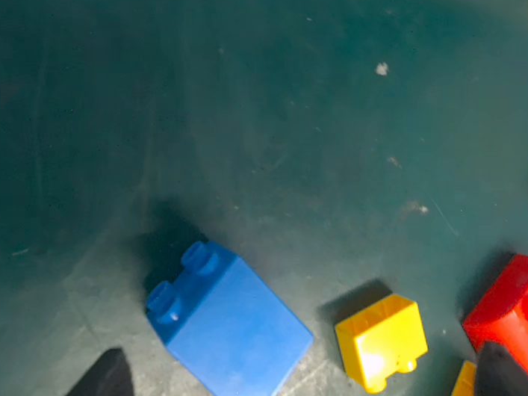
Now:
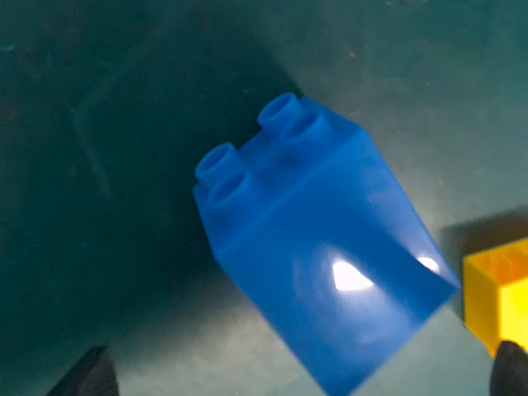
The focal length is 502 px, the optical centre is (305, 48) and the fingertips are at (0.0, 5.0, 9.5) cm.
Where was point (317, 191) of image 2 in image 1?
[219, 299]
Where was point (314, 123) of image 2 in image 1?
[211, 258]
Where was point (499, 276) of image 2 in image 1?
[355, 331]
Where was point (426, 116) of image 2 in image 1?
[291, 235]
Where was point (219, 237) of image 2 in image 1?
[166, 340]
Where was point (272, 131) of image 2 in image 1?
[190, 267]
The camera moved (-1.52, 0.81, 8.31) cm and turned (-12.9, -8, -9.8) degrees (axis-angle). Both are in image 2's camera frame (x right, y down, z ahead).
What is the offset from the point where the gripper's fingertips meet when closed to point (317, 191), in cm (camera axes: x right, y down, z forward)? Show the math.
Same point in image 1: (219, 299)
Lens distortion: small, but non-square pixels can throw off triangulation
Estimated depth ~ 8.4 cm
Right of the camera ~ 0.2 cm
Down from the camera ~ 2.2 cm
From the fingertips = (right, down, depth) - fingertips = (0.2, 2.2, 8.4) - (0.0, 5.0, 9.5) = (0.2, -2.8, -1.1) cm
Would the fingertips close on that exact spot? no
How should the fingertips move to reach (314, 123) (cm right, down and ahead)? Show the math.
Same point in image 1: (211, 258)
Lens distortion: small, but non-square pixels can throw off triangulation
Estimated depth ~ 9.2 cm
Right of the camera = (x - centre x) * depth / focal length = (314 - 305) * 9.2 / 502 = 0.2 cm
Down from the camera = (y - centre y) * depth / focal length = (123 - 48) * 9.2 / 502 = 1.4 cm
From the fingertips = (right, down, depth) - fingertips = (0.2, 1.4, 9.2) - (0.0, 5.0, 9.5) = (0.2, -3.6, -0.3) cm
Would the fingertips close on that exact spot? no
